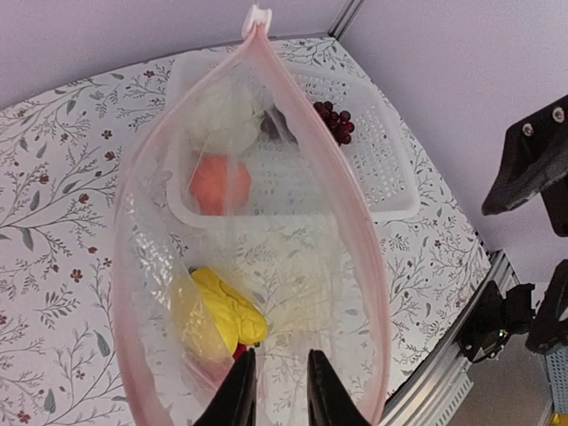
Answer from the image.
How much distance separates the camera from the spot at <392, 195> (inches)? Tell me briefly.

17.4 inches.

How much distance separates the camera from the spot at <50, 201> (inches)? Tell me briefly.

13.0 inches.

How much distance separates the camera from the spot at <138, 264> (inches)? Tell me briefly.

12.4 inches.

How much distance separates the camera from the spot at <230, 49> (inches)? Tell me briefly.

22.0 inches.

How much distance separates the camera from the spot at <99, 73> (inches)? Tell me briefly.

17.4 inches.

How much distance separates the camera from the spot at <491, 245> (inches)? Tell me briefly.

25.3 inches.

